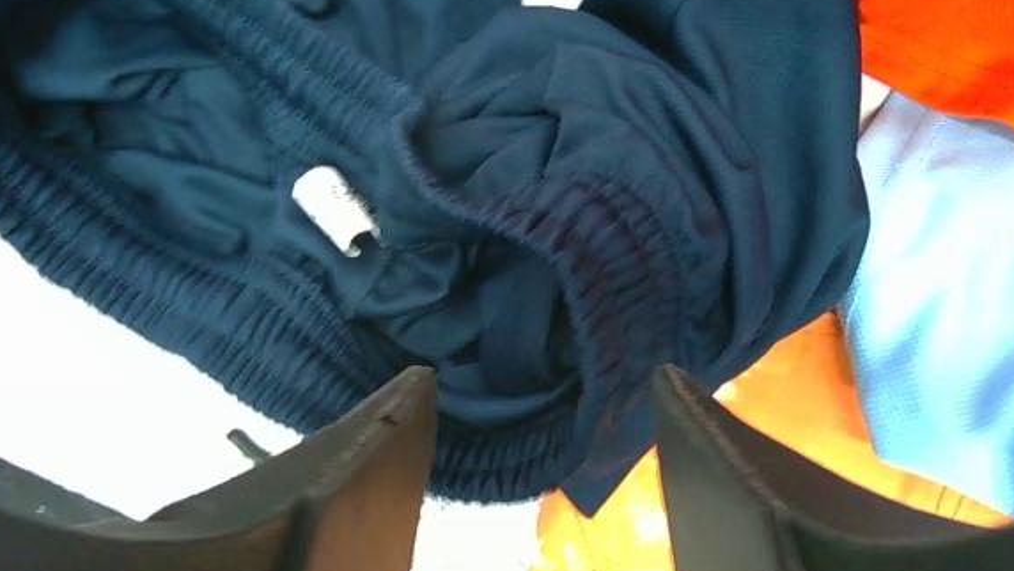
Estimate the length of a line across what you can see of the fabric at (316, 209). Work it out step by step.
Real size ≈ 27.0 cm
Edges: (2, 234), (857, 167)
Size in pixels = √((857 - 2)² + (234 - 167)²) = 858 px
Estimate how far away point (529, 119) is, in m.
0.23
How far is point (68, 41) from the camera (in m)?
0.24
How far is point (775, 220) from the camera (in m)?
0.20
